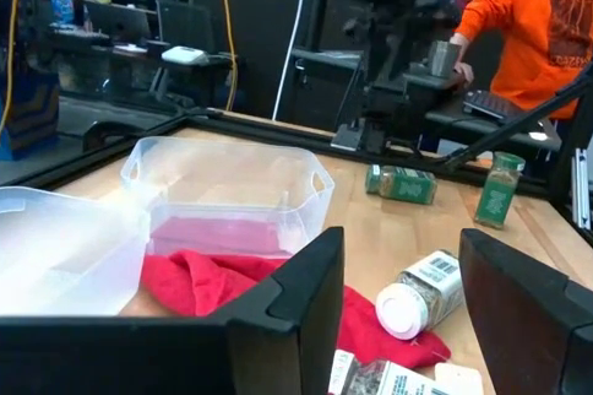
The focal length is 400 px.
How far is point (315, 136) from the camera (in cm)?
82.0
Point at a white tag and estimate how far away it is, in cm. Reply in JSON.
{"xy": [404, 378], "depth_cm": 24.2}
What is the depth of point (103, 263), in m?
0.274
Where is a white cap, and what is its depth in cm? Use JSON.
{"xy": [401, 307], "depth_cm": 33.3}
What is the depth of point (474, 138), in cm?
102.8
